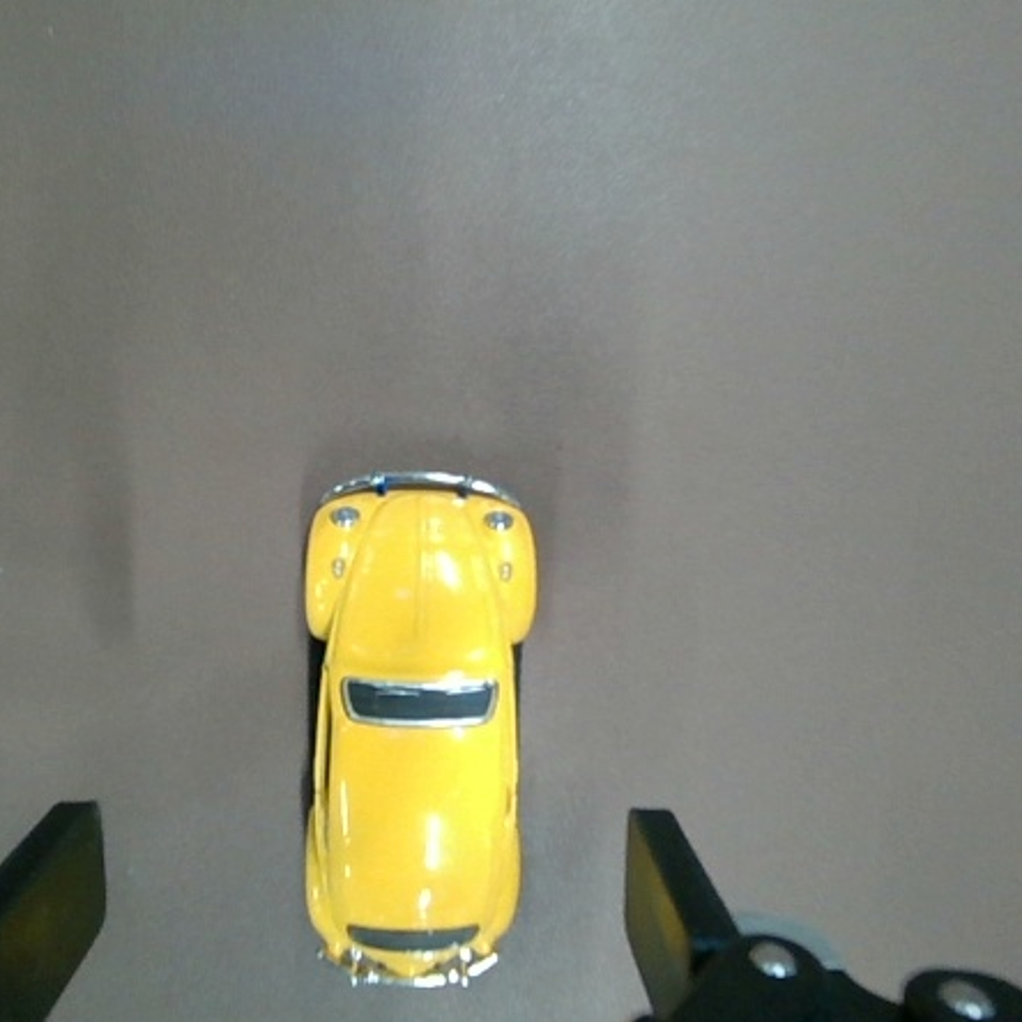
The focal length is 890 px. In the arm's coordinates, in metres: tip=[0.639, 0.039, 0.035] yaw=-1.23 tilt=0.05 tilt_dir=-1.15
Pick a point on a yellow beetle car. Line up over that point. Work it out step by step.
Yellow beetle car: at (422, 567)
Spot straight below the gripper: (373, 827)
Error right in the picture ≈ 0.010 m
Error up in the picture ≈ 0.047 m
Picture right, in the arm's axes = (cos(yaw), sin(yaw)) = (cos(-1.23), sin(-1.23)) = (0.334, -0.942)
Picture up, in the arm's axes = (-sin(yaw), cos(yaw)) = (0.942, 0.334)
Move = error right × picture right + error up × picture up = 0.010 × (0.334, -0.942) + 0.047 × (0.942, 0.334) = (0.048, 0.006) m
New position = tip + move = (0.639, 0.039) + (0.048, 0.006) = (0.687, 0.045) m
Length of the move = √(0.048² + 0.006²) = 0.048 m
Already lined up (within 0.02 m)? 0.048 ≥ 0.02, so no
